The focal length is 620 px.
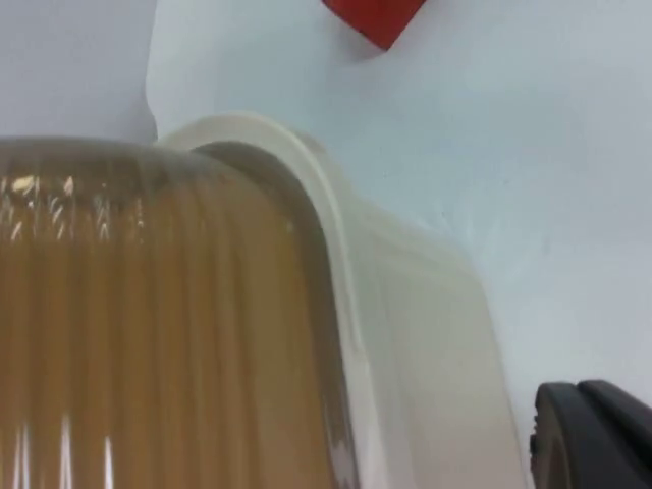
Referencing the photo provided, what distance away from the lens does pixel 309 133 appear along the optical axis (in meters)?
0.373

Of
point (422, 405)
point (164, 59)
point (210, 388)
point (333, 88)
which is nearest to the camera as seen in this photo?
point (210, 388)

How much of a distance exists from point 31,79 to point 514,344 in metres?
0.382

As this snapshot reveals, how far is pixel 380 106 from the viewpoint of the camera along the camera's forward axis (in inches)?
13.42

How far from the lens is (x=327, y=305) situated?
16.6 cm

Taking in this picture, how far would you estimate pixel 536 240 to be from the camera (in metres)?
0.266

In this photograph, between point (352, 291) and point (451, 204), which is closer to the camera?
point (352, 291)

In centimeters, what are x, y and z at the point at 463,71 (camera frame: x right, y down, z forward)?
(6.5, -9.0, 30.8)

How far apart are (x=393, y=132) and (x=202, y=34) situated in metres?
0.208

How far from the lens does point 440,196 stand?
303 millimetres

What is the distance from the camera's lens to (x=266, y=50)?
41.3 cm

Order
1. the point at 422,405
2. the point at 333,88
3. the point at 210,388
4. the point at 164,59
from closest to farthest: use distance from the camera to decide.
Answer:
1. the point at 210,388
2. the point at 422,405
3. the point at 333,88
4. the point at 164,59

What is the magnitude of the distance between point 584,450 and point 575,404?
1.6 centimetres

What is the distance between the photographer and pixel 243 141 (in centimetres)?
20.7

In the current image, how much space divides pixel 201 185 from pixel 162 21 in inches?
14.68

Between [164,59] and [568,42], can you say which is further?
[164,59]

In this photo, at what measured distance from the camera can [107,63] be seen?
0.498 m

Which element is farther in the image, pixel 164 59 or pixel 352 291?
pixel 164 59

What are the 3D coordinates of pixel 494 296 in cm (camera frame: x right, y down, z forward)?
(7.2, 1.8, 27.5)

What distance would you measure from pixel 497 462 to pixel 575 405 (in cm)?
11.2

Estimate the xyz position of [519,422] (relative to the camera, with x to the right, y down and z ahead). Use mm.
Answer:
(37, 33, 124)

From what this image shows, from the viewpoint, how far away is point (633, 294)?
23.8 centimetres

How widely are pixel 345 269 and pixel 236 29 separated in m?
0.324
